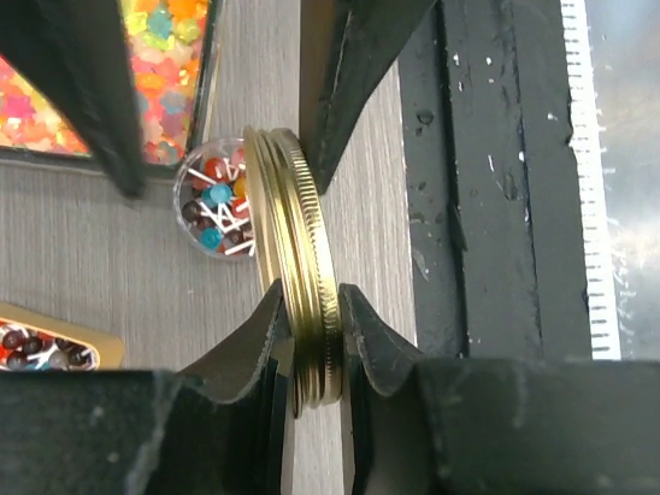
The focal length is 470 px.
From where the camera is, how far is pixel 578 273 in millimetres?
388

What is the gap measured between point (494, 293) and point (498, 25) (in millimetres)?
228

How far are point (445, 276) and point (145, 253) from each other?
0.789 ft

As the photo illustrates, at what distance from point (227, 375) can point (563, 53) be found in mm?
432

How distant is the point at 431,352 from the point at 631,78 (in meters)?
0.29

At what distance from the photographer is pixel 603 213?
1.293ft

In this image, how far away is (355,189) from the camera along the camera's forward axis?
1.248ft

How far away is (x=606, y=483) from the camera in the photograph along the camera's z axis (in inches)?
1.18

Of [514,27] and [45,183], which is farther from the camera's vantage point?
[514,27]

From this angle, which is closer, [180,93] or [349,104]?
[349,104]

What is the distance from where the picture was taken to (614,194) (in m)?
0.40

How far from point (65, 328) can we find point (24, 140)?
14.3 centimetres

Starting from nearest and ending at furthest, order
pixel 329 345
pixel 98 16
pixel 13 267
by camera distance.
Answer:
pixel 98 16
pixel 329 345
pixel 13 267

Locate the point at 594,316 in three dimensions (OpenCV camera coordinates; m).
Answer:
(0.216, 0.056, 0.387)

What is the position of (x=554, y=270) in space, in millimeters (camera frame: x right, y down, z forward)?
(184, 19, 386)

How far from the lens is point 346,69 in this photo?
0.283 feet

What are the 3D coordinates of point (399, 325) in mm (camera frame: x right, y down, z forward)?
(54, 62, 375)

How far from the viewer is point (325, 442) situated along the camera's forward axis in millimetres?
364

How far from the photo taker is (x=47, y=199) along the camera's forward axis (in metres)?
0.36

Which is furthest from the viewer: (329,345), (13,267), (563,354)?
(563,354)

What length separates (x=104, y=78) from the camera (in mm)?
91

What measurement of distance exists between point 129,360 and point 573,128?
0.41m
